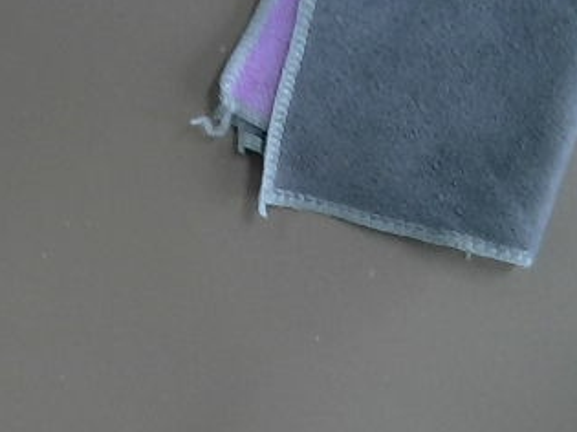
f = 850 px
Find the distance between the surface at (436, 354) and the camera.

0.323 m.

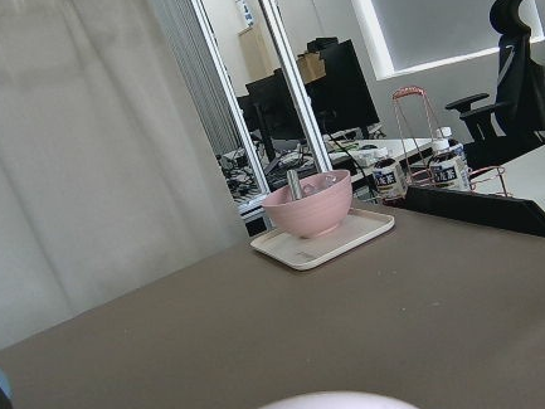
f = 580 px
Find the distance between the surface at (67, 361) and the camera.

1.041 m.

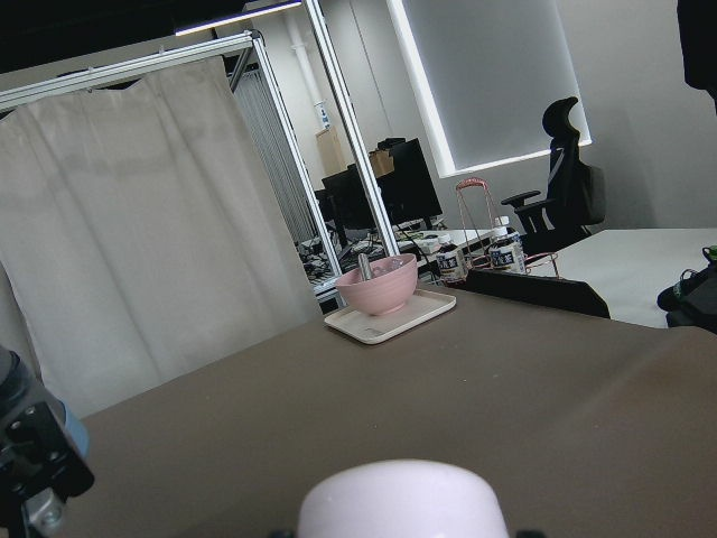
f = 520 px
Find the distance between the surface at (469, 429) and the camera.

0.603 m.

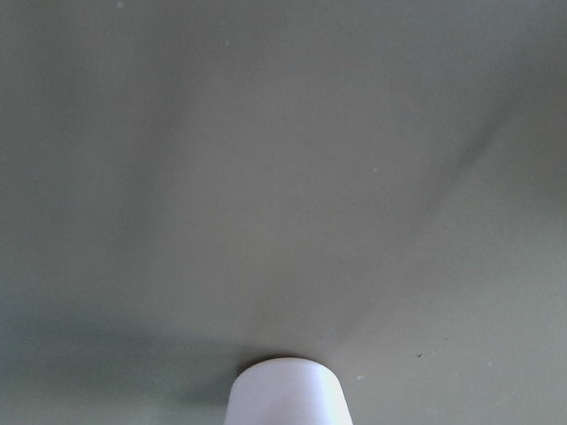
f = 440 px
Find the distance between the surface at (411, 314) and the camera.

0.205 m.

